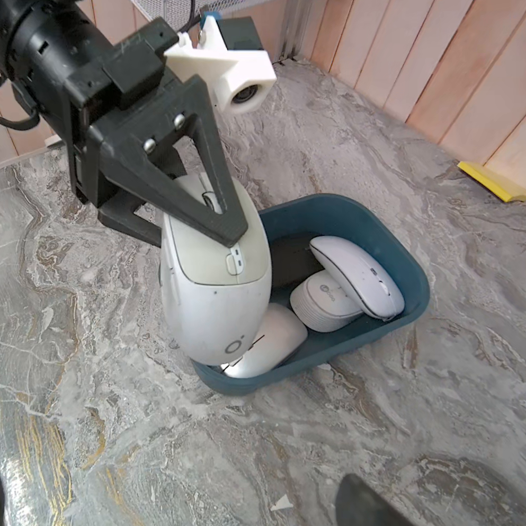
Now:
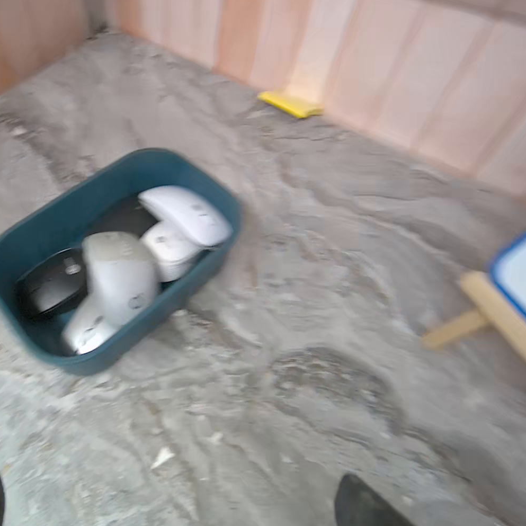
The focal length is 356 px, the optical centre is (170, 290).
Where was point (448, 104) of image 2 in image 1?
out of view
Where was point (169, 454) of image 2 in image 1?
[289, 503]
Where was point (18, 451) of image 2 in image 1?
[149, 437]
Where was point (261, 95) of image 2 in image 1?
[460, 164]
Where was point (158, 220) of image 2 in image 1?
[323, 268]
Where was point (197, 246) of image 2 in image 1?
[364, 310]
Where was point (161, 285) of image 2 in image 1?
[308, 332]
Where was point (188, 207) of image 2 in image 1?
[364, 268]
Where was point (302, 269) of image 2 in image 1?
[472, 368]
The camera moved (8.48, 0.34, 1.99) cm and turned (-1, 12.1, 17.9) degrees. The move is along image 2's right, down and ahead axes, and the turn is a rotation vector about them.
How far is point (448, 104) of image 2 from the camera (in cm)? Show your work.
Match in image 1: out of view, so can't triangulate
Depth ≈ 43.8 cm
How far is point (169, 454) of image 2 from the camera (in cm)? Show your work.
Match in image 1: (289, 503)
Lens distortion: small, but non-square pixels can throw off triangulation
Depth ≈ 31.1 cm
